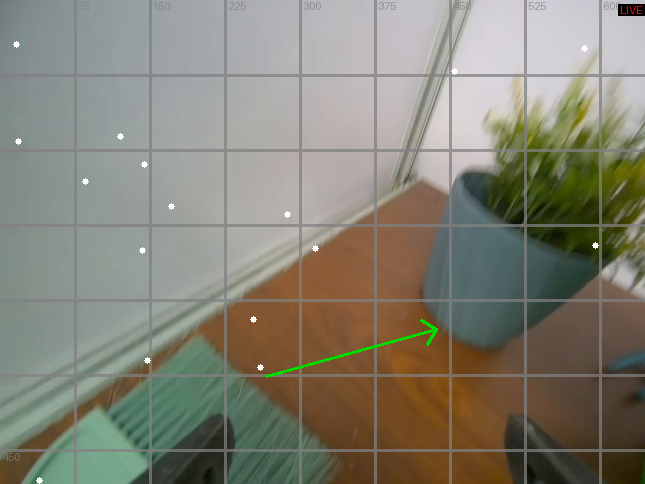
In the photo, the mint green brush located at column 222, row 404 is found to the left of the gripper.
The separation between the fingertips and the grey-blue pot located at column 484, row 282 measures 164 mm.
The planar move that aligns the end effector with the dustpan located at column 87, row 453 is 141 mm left and 62 mm down.
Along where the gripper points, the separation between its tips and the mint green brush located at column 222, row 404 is 56 mm.
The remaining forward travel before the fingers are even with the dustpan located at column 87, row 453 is 23 mm.
